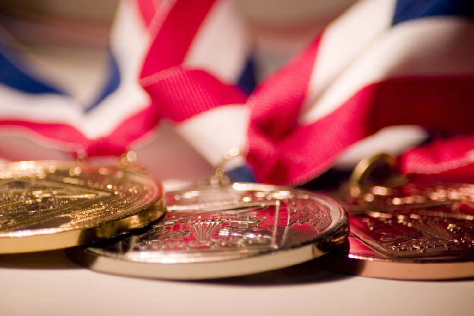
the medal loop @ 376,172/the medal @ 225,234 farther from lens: medal loop
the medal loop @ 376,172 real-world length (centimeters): 1
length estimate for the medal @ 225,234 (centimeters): 5
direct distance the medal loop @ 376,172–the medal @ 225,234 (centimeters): 6
